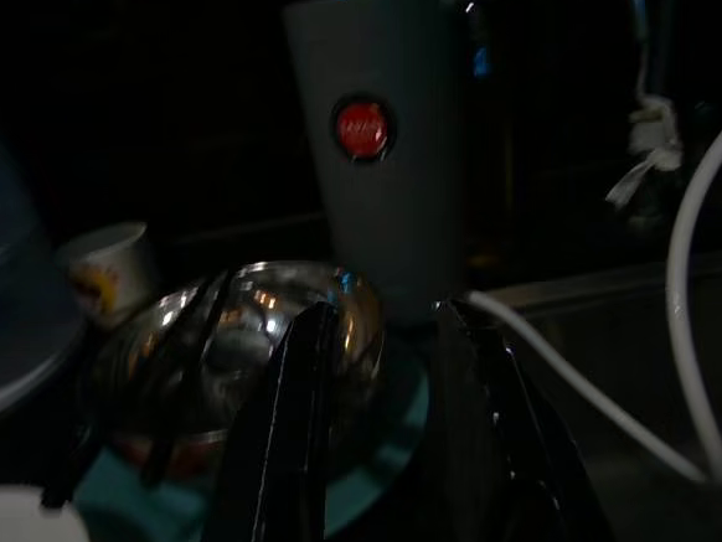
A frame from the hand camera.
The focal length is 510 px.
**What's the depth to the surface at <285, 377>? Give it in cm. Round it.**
Around 8 centimetres.

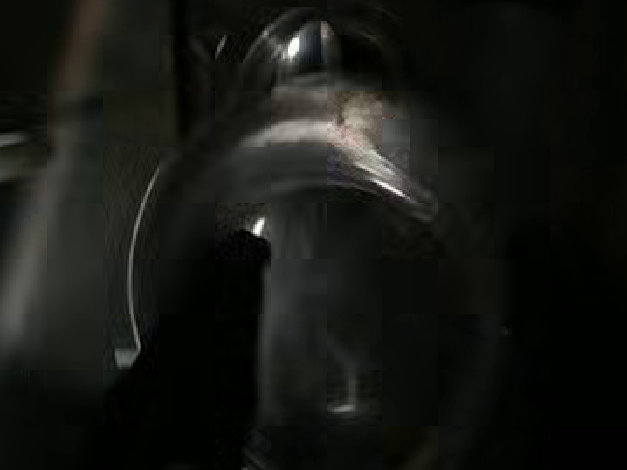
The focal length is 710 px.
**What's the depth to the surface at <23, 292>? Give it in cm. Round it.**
Around 37 centimetres.

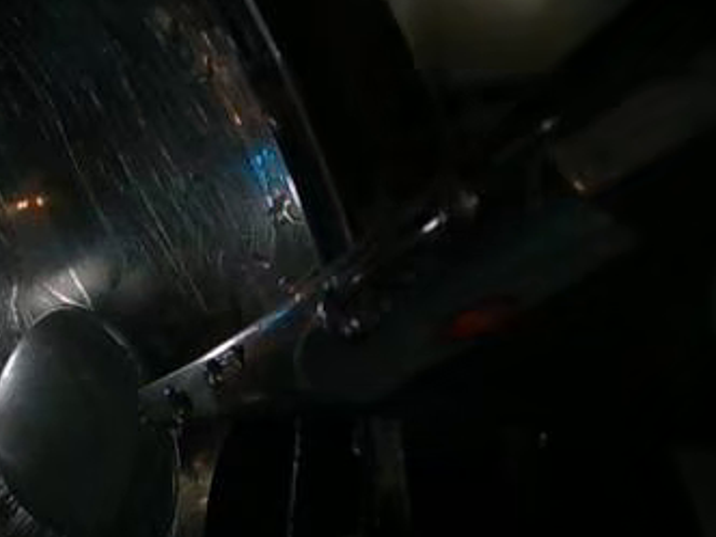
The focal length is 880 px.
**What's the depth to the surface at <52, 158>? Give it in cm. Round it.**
Around 13 centimetres.

